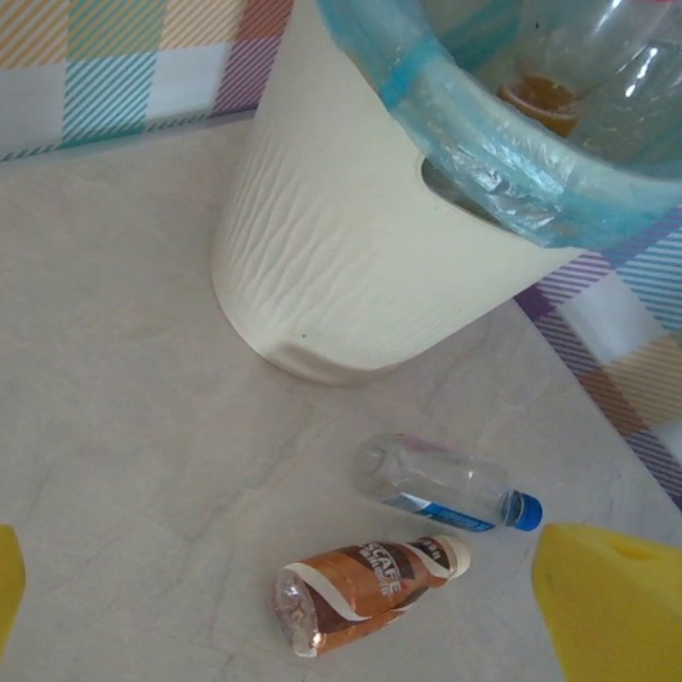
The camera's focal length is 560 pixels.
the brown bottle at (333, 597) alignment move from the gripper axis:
right 3.8 centimeters, down 22.7 centimeters
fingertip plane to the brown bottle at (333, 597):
17.8 centimeters
